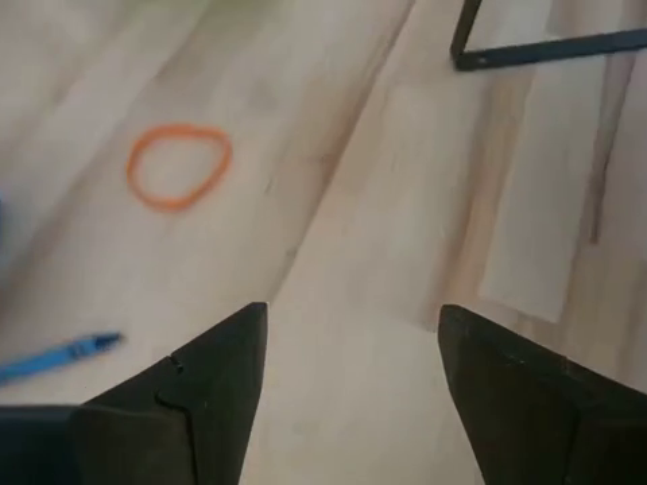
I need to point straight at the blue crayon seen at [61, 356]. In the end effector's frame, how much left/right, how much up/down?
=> left 13.5 cm, down 6.8 cm
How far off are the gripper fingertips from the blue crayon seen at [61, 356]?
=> about 17.1 cm
